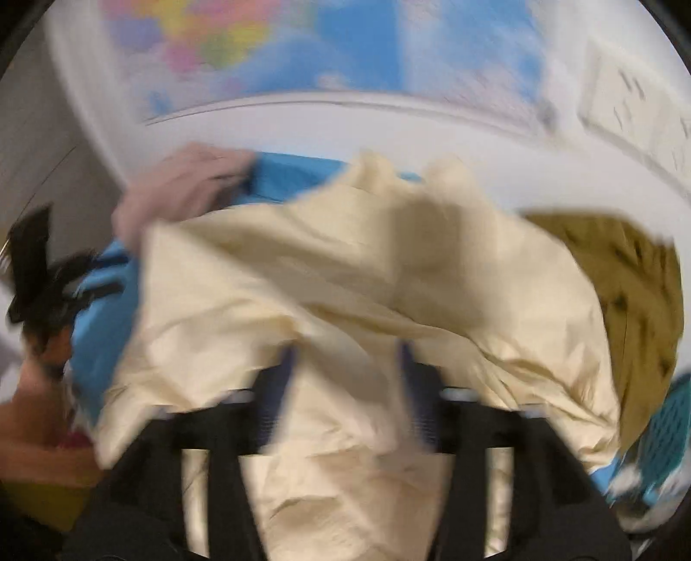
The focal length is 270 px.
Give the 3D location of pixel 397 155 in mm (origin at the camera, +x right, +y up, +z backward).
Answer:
(61, 148, -290)

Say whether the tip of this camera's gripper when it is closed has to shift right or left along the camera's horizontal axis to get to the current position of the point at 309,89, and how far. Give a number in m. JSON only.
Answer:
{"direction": "left", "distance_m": 0.047}

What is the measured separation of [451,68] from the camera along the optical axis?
0.570ft

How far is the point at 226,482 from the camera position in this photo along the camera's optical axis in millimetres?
41

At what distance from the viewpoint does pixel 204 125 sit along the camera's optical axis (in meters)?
0.416

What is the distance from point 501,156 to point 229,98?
0.406m

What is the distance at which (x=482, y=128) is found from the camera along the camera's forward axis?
0.208 metres

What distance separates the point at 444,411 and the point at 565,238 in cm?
27.7

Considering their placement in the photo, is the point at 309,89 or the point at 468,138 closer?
the point at 468,138

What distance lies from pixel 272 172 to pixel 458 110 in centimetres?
30.8

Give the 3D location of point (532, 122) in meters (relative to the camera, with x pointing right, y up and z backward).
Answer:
(0.173, 0.146, -0.170)

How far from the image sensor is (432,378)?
0.084m

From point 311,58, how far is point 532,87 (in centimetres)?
23.8

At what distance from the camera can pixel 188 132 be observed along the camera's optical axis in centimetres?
46.1

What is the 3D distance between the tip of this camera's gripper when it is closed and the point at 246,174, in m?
0.360

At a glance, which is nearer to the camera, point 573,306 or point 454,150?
point 573,306

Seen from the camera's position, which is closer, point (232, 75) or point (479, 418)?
point (479, 418)

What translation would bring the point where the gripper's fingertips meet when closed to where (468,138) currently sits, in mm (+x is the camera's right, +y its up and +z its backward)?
(125, 181, -96)

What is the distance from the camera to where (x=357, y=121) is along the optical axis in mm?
278

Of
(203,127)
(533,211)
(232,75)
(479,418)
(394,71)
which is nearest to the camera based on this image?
(479,418)

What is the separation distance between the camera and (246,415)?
0.067 m

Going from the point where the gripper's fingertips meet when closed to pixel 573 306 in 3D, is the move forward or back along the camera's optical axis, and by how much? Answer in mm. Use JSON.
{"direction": "forward", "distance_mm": 27}

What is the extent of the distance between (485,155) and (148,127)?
85.6 centimetres

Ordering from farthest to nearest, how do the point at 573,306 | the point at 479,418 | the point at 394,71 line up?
the point at 394,71 > the point at 573,306 > the point at 479,418

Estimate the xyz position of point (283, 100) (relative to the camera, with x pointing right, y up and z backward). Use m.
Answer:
(-0.086, 0.244, -0.297)

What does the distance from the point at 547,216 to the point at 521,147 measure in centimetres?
8.7

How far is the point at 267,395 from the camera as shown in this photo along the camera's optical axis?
0.252 feet
